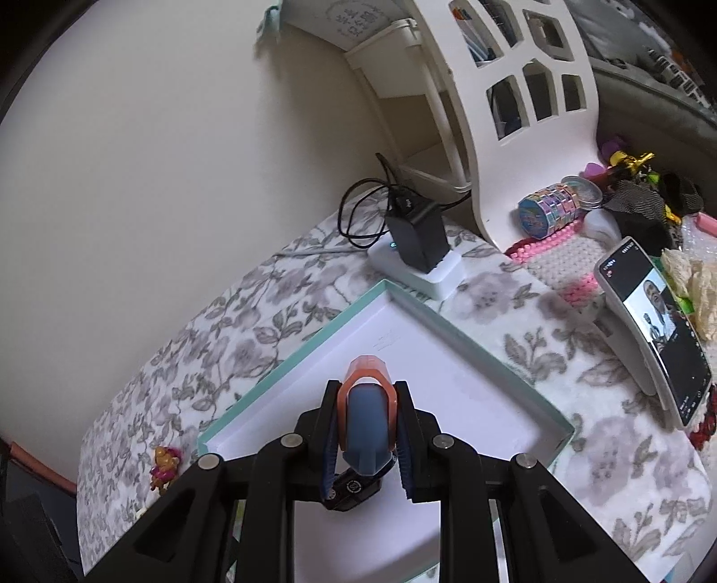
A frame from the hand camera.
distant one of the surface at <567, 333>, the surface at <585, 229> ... The surface at <585, 229>.
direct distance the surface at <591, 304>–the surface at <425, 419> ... 0.228 m.
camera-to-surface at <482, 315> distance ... 0.250 m.
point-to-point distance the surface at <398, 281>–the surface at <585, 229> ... 0.267 m.
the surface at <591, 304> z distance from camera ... 0.197 m.
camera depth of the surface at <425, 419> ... 0.090 m.
